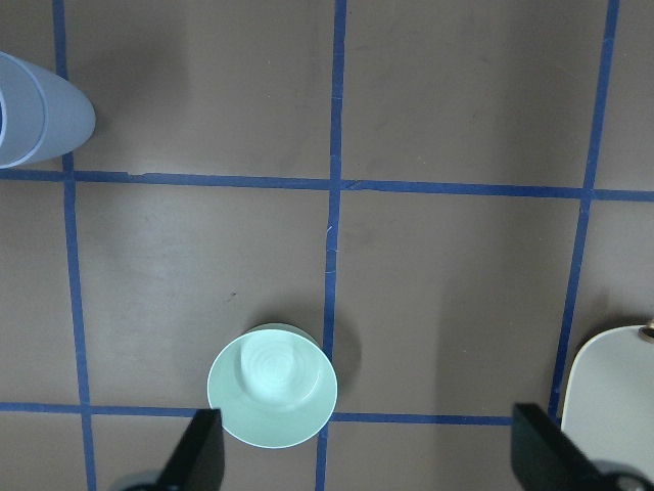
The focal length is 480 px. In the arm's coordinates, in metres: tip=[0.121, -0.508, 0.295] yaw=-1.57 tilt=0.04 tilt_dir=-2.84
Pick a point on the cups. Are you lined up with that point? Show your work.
Cups: pixel (36, 117)
Spot straight below the gripper: (338, 259)
Gap right in the picture ≈ -0.212 m
Gap up in the picture ≈ 0.124 m
Picture right, in the arm's axes = (cos(yaw), sin(yaw)) = (cos(-1.57), sin(-1.57)) = (0.001, -1.000)
Picture up, in the arm's axes = (-sin(yaw), cos(yaw)) = (1.000, 0.001)
Move = gap right × picture right + gap up × picture up = -0.212 × (0.001, -1.000) + 0.124 × (1.000, 0.001) = (0.124, 0.212) m
Goal = tip + move = (0.121, -0.508) + (0.124, 0.212) = (0.245, -0.296) m
Length of the move = √(0.124² + 0.212²) = 0.246 m
Lined up (within 0.02 m)? 0.246 ≥ 0.02, so no
